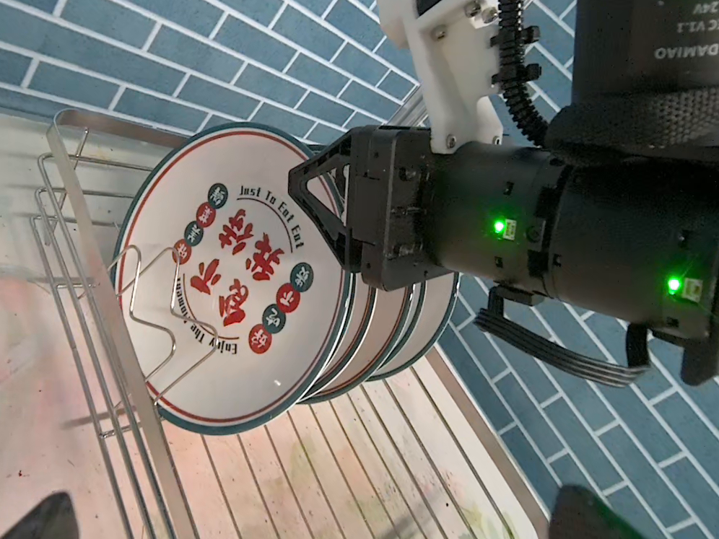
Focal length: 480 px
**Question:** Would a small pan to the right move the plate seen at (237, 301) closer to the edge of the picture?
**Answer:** Yes.

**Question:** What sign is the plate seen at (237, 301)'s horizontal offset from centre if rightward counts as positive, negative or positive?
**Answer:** Negative.

